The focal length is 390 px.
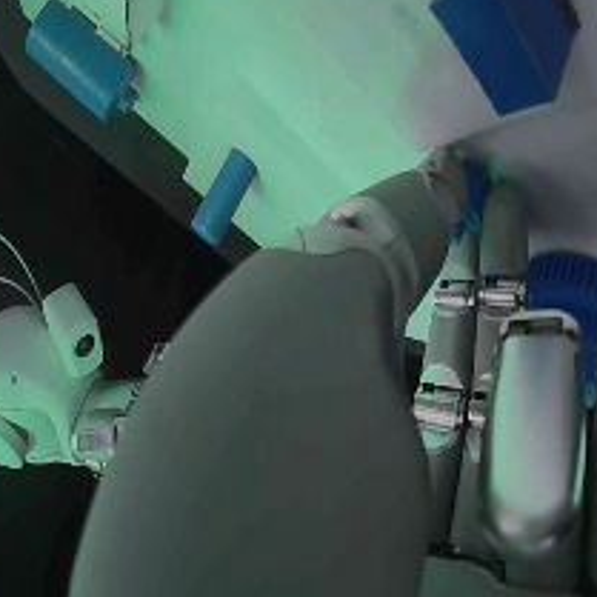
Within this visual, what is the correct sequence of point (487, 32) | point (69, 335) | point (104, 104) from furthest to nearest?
point (69, 335) → point (104, 104) → point (487, 32)

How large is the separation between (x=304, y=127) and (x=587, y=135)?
4.31 inches

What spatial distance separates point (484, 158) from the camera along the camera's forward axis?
0.103 m

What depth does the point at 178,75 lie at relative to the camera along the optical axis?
18.6 cm

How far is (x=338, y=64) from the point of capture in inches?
4.46

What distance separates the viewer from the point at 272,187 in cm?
19.9

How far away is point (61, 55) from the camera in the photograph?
0.176m

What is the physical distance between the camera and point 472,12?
48mm

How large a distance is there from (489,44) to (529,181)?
0.201 ft

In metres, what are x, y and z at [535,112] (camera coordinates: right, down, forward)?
(0.055, -0.037, 0.078)

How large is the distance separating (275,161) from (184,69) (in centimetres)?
6.2

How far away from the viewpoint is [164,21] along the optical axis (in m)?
0.152

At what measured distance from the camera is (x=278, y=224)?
0.244 m

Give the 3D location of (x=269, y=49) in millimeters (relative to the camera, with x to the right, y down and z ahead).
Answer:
(-12, -70, 128)

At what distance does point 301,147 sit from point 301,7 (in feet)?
0.229

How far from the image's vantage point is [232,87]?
0.525 feet

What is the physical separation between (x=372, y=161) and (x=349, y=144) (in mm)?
10

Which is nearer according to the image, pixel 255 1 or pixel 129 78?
pixel 255 1

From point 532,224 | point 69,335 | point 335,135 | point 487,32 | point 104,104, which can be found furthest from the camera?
point 69,335

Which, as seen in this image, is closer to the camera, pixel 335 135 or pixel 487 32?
pixel 487 32

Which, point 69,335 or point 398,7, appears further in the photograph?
point 69,335

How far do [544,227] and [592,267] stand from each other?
0.020 m

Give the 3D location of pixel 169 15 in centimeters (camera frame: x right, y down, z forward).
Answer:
(-5.7, -9.4, 14.5)
